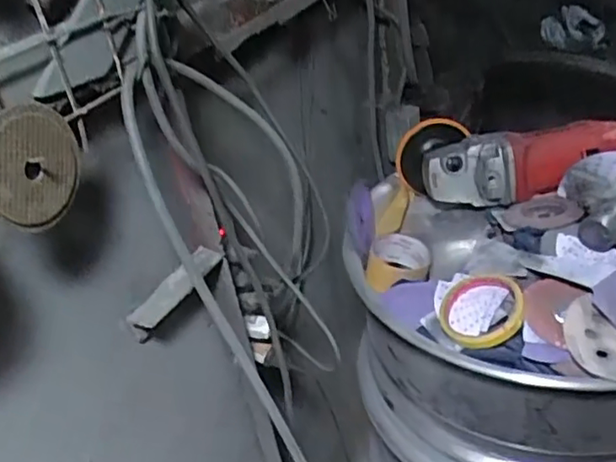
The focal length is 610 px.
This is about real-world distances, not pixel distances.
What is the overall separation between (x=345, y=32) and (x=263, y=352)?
490mm

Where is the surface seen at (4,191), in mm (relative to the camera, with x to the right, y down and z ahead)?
(-197, -26, 406)

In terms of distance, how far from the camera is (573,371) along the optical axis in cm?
58.7

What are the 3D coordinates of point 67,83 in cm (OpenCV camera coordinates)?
(-17.6, -10.8, 45.5)

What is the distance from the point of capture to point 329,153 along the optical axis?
1046 millimetres

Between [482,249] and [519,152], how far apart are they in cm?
13.2

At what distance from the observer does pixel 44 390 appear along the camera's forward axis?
54.0 cm

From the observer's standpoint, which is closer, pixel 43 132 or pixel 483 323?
pixel 43 132

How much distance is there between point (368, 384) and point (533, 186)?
341 millimetres

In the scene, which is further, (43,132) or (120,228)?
(120,228)

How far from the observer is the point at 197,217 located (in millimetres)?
647

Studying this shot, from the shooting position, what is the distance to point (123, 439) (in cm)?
65.2

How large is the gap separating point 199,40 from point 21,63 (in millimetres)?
227

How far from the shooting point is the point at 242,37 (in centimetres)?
69.2

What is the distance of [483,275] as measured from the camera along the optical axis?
2.236ft

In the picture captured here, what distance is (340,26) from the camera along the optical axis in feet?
2.954

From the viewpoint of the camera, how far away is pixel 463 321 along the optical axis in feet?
2.141

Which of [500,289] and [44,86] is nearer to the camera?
[44,86]

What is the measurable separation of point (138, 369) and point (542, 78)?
1.141 metres

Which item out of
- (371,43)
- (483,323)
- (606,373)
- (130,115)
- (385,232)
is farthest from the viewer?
(371,43)

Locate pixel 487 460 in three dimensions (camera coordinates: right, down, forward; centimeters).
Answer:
(20.3, 26.0, 68.8)

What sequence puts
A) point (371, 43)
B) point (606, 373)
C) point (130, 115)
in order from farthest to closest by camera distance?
point (371, 43) → point (606, 373) → point (130, 115)

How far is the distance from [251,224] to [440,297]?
22.8 centimetres
